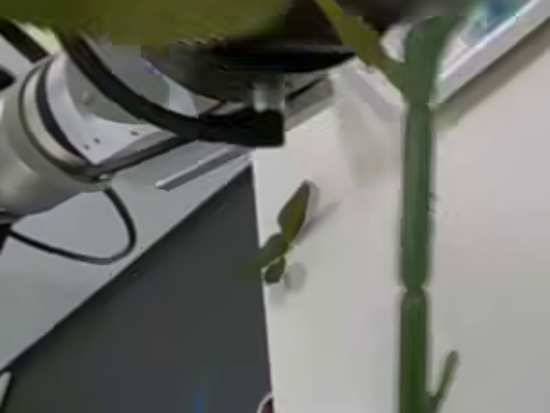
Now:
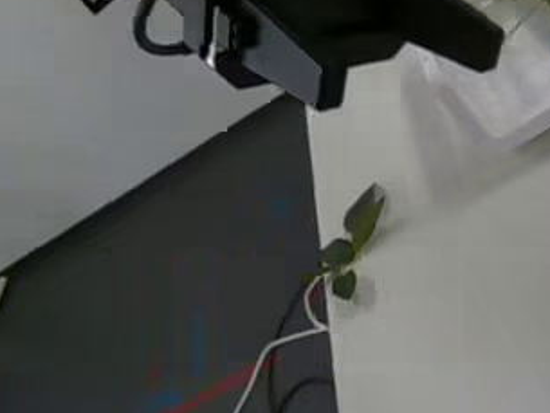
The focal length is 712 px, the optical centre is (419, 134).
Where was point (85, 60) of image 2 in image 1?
hidden
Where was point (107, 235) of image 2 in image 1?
[104, 316]
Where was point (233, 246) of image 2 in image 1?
[226, 306]
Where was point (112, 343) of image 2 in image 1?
out of view
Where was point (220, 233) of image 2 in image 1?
[213, 296]
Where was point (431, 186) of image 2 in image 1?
[355, 172]
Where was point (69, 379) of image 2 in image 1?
out of view
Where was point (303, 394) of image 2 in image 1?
out of view
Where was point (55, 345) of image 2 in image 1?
out of view
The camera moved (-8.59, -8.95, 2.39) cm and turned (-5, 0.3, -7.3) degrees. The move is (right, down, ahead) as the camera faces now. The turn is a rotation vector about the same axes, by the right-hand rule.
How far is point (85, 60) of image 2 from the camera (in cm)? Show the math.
In image 1: hidden, so can't triangulate
Estimated depth ≈ 250.7 cm
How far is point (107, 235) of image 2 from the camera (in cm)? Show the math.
In image 1: (104, 316)
Lens distortion: small
Without the rotation = (104, 316) rotated by (5, -0.3, 7.3) degrees = (88, 211)
Shift in y = 211 - 235 = -24 px
Pixels from centre = 211 - 134 = 77 px
Depth = (focal length × move down - pixels from centre × move ahead) / shift = (712 × (-8.95) - 77 × 2.39) / (-24) = (-6372.4 - 184.03) / (-24) = -6556.43 / (-24) = 273.2 cm
